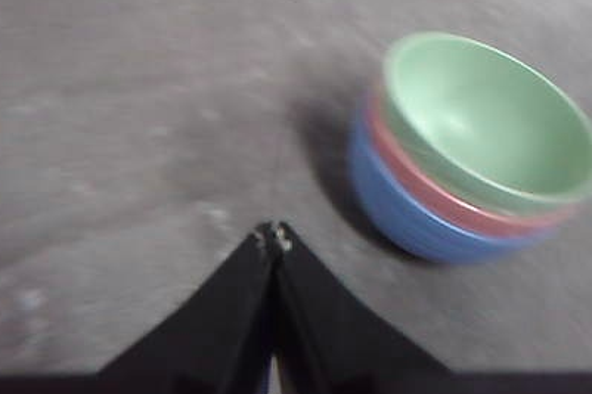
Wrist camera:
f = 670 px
Q1. sideways offset the blue bowl at (390, 205) vs gripper
[mm]
A1. right by 74 millimetres

Q2. find the forward offset of the blue bowl at (390, 205) from the fingertips along the approach axis
[mm]
A2. 258 millimetres

Q3. Project the fingertip-to-red bowl at (465, 216) vector onto the approach axis: how long is it, in mm?
A3. 229 millimetres

Q4. Figure out whether the red bowl at (465, 216) lies left or right of the hand.
A4. right

